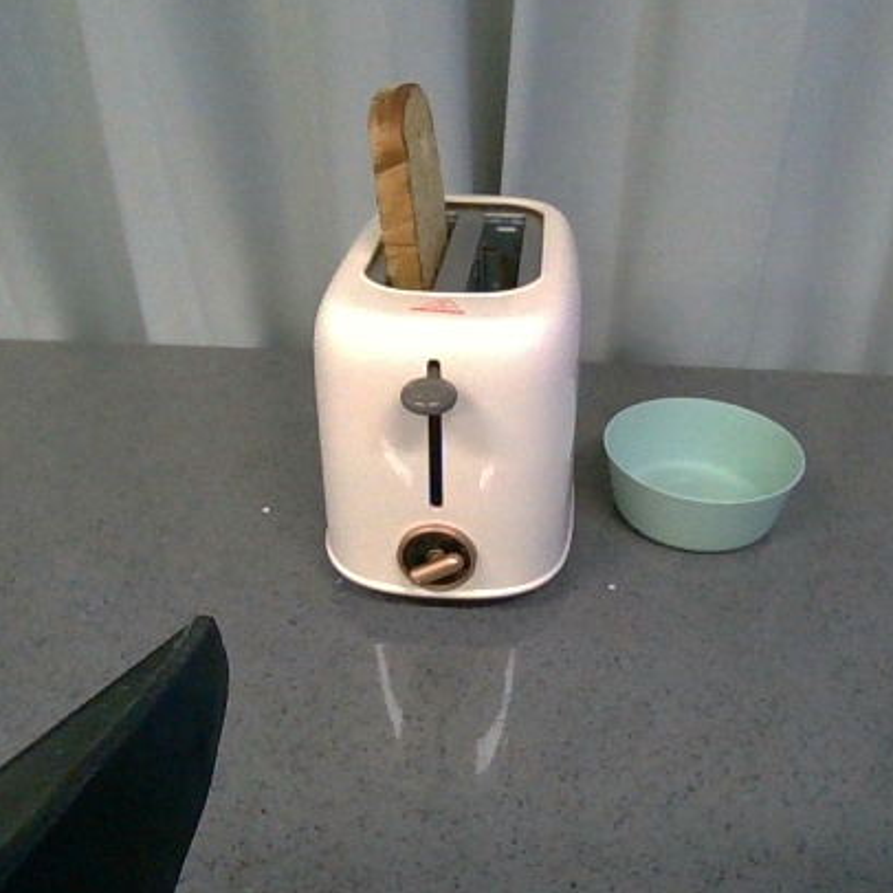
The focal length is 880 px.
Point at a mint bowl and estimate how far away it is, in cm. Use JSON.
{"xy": [704, 476], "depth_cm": 57.8}
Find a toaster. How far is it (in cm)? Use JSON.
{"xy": [447, 425], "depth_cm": 39.4}
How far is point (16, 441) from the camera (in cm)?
61.4
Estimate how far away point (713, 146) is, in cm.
62.8
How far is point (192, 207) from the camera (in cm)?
66.8
